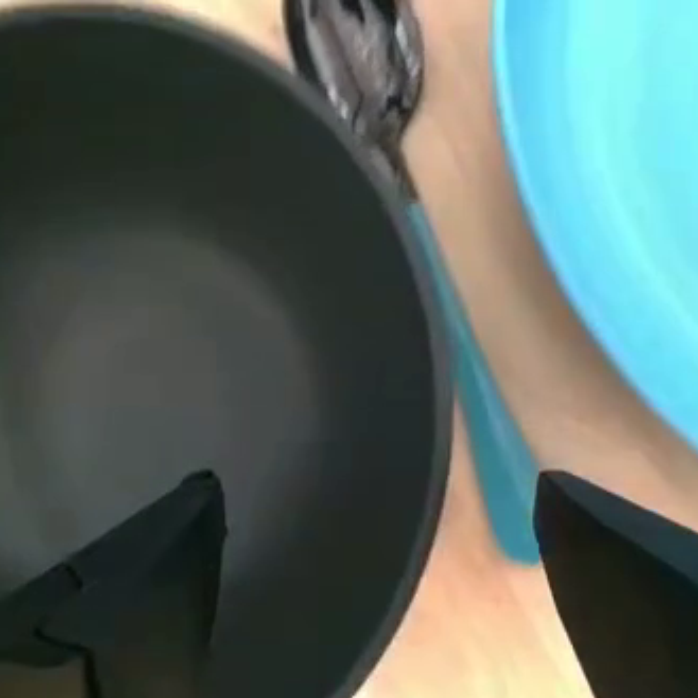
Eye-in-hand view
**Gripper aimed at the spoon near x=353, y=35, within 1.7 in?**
nope

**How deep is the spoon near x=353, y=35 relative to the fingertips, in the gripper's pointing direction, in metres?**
approx. 0.099 m

